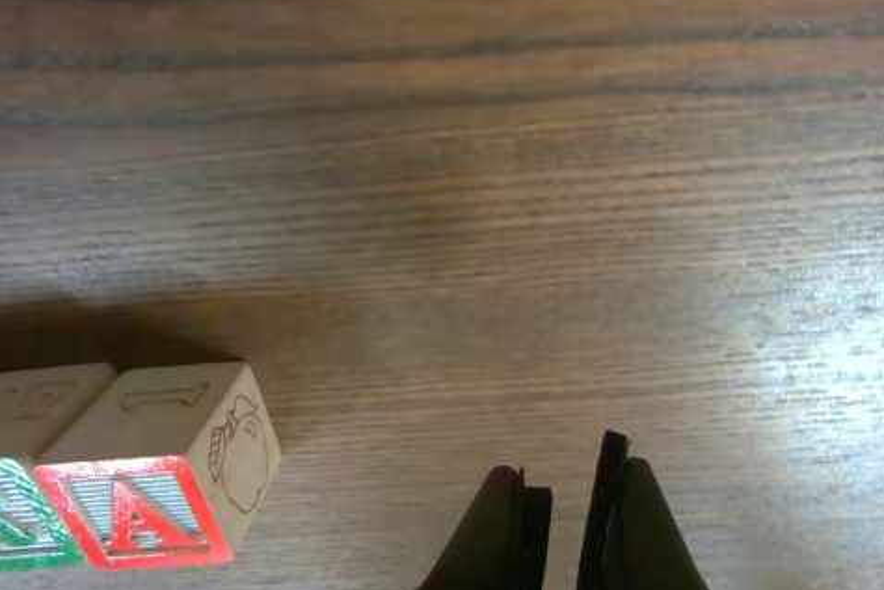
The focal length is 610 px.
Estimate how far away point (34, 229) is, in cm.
12.2
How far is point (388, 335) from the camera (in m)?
0.135
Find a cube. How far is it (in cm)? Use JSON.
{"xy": [155, 473], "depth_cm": 11.3}
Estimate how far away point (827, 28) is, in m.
0.107
